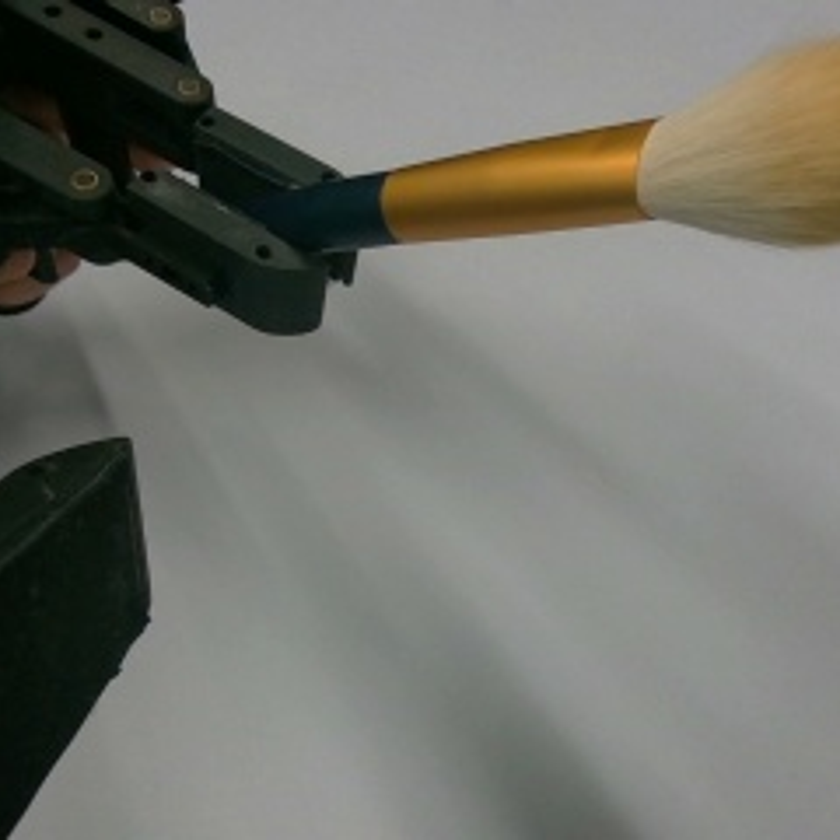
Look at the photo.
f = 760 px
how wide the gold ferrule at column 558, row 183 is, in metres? 0.013 metres
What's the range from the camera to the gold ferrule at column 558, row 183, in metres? 0.106 metres
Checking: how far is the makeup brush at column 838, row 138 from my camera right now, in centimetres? 8.1 centimetres
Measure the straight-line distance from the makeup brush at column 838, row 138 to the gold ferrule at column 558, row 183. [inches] 1.4 inches
